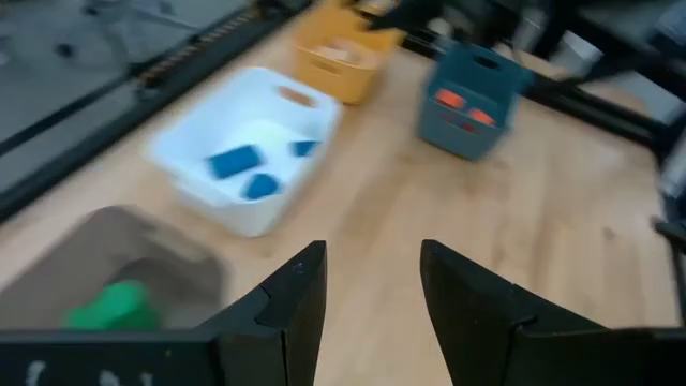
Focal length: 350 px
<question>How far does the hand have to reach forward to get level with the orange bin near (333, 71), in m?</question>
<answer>The fingertips would draw level with the orange bin near (333, 71) after a forward move of 0.445 metres.</answer>
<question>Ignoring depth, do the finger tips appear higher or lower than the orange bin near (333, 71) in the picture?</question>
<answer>In the picture, the finger tips appear lower than the orange bin near (333, 71).</answer>
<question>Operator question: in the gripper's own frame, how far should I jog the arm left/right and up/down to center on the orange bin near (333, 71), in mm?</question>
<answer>The in-plane displacement from the gripper axis to the orange bin near (333, 71) amounts to 29 millimetres to the left and 54 millimetres up.</answer>
